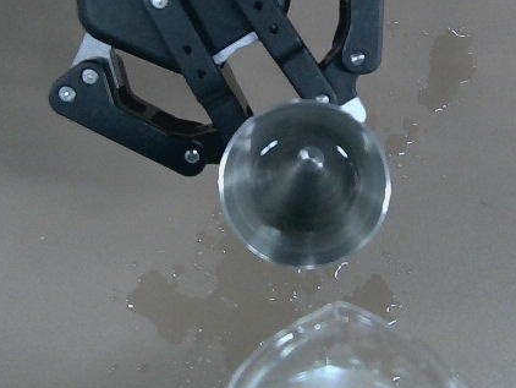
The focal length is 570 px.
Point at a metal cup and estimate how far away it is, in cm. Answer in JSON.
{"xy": [305, 181], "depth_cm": 18.4}
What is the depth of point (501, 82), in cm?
40.3
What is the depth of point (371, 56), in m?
0.212
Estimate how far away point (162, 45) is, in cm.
20.8
